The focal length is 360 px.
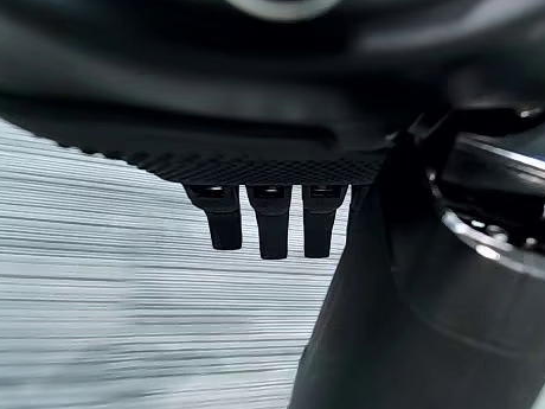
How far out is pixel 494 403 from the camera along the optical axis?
0.192 feet

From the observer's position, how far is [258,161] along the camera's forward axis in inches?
3.29

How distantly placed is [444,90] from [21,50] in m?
0.062

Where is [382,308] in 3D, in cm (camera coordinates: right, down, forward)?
(2.1, 2.0, 6.6)

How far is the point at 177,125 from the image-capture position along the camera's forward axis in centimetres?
6.6

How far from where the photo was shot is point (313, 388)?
86 mm

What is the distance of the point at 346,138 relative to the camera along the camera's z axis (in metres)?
0.066

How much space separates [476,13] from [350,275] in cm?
5.3

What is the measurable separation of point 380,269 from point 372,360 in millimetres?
19

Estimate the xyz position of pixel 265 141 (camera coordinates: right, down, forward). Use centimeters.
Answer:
(-0.1, -1.2, 6.9)

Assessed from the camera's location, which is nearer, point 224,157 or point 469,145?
point 469,145

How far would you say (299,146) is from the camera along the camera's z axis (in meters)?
0.070

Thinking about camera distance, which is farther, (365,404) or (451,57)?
(365,404)

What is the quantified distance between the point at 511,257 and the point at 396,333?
2.5 centimetres

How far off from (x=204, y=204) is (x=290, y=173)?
5.5 cm

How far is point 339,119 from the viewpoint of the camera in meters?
0.061

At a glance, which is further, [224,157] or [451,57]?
[224,157]

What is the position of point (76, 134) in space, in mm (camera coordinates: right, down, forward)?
(-35, -12, 70)

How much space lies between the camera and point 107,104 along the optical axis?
63mm

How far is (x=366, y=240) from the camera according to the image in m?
0.072
